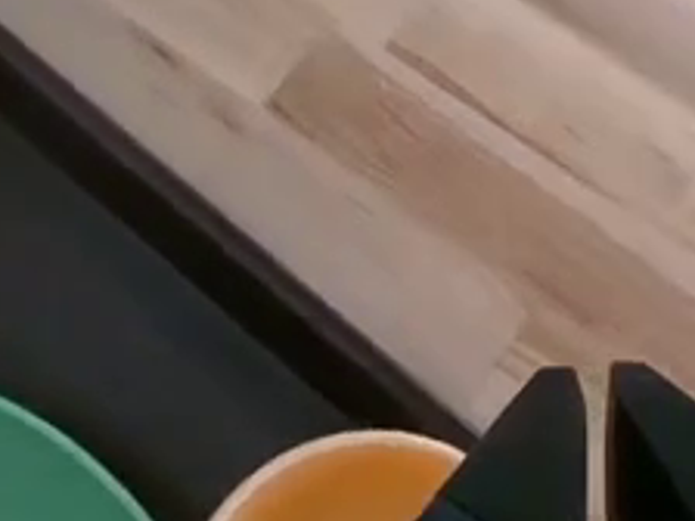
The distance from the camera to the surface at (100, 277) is 34 centimetres.
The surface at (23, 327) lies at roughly 34 centimetres from the camera.
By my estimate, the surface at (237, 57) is 37 centimetres from the camera.
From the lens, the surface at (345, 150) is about 36 centimetres away.
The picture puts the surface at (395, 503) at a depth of 24 centimetres.
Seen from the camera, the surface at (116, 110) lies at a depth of 36 centimetres.
